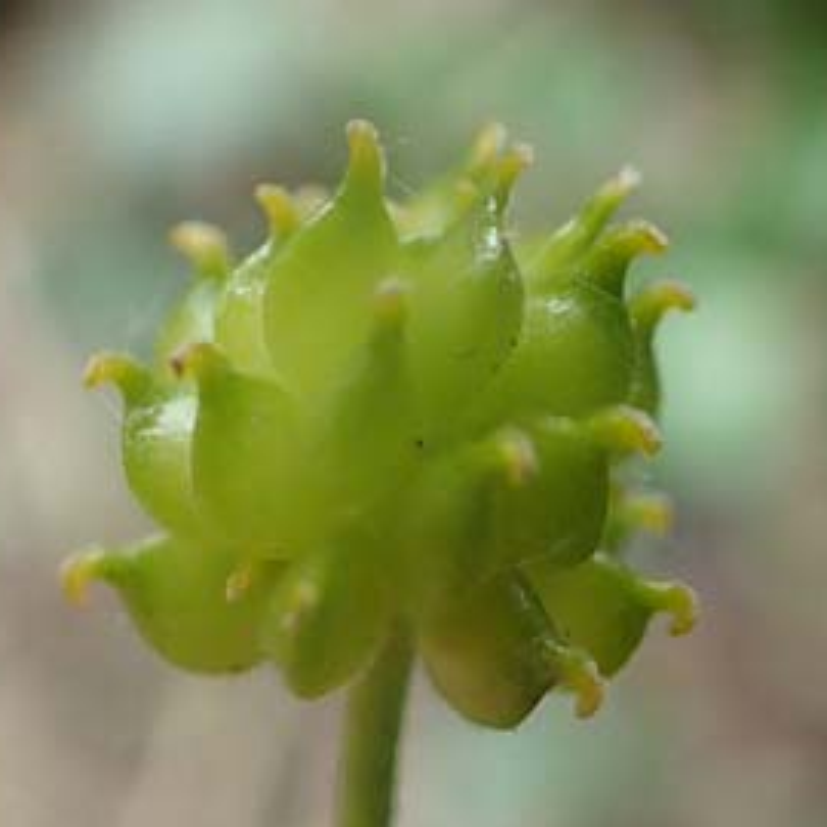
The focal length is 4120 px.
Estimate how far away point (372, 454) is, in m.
0.059
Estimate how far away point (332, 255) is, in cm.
6.0
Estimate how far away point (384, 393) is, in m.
0.059
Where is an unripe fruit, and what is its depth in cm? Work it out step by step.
Position in the image: (402, 439)
Endpoints: (71, 592), (690, 298)
Apparent size = sqrt((690 - 71)^2 + (592 - 298)^2) = 685 px
Physical size ≈ 1.0 cm
Distance from the camera = focal length * physical size / apparent size = 4120 * 1.0 / 685 = 6.0 cm
